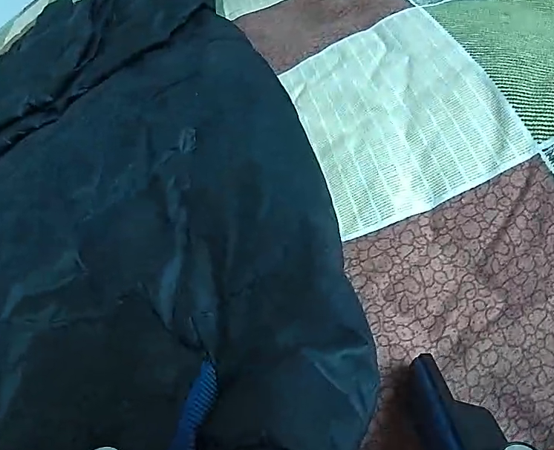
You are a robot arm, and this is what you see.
**i need the depth for the jacket located at (98, 234)
Measure in cm.**
18.1 centimetres

**Distance between the jacket located at (98, 234) and the surface at (469, 374) please
Measure in cm.**
15.1 centimetres

**Quick one: depth of the surface at (424, 361), in cm?**
10.4 centimetres

**What's the spatial distance between the surface at (492, 214) and the surface at (491, 179), in cm?**
1.3 centimetres

**What is the distance between the camera and the surface at (492, 214), in cm?**
12.7 centimetres

**Estimate the camera's range to the surface at (405, 236). Measure in cm.**
13.6 centimetres

